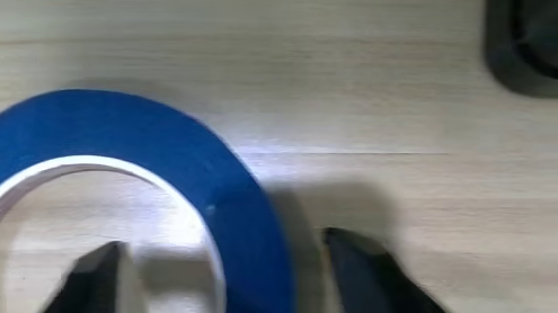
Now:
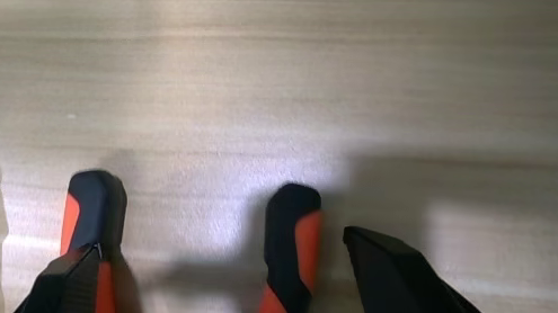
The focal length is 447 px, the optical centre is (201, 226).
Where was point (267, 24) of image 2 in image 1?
out of view
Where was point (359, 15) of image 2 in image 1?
out of view
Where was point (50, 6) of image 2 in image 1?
out of view
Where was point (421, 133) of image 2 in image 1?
out of view
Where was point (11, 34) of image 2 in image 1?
out of view
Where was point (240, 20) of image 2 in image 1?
out of view
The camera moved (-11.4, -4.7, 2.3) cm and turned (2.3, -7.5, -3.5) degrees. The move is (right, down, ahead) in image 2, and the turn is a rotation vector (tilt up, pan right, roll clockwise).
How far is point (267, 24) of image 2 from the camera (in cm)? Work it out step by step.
Same point in image 1: out of view, so can't triangulate
Estimated depth ≈ 14.1 cm
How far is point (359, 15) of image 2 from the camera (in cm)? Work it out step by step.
Same point in image 1: out of view, so can't triangulate
Estimated depth ≈ 13.5 cm
